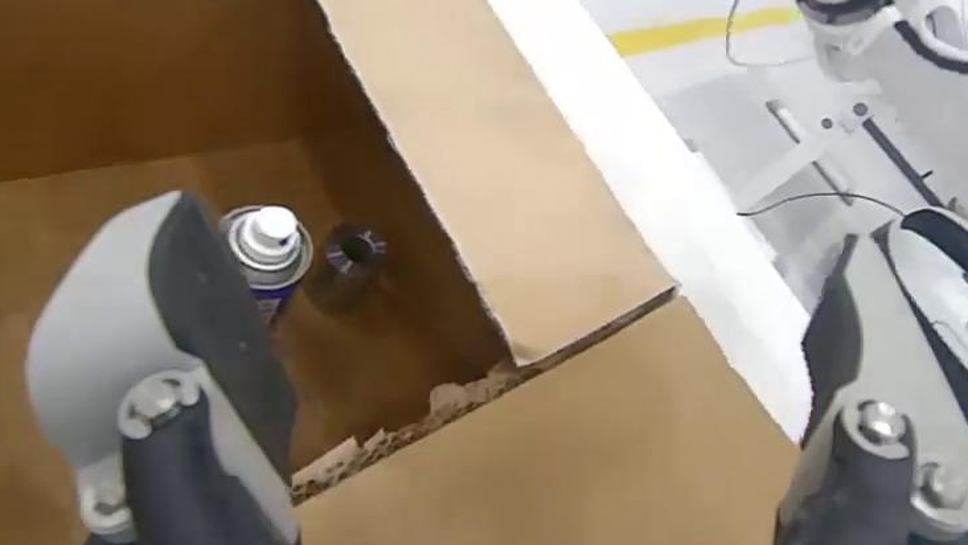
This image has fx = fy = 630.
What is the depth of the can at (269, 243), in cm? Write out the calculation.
True size ≈ 4.3 cm
Edge pixels: (251, 205), (293, 291)
Apparent size = sqrt((293 - 251)^2 + (291 - 205)^2) = 96 px
Depth = focal length * true size / apparent size = 630 * 4.3 / 96 = 28.2 cm
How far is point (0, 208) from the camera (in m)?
0.32
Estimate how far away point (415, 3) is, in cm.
34.3
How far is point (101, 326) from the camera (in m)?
0.08
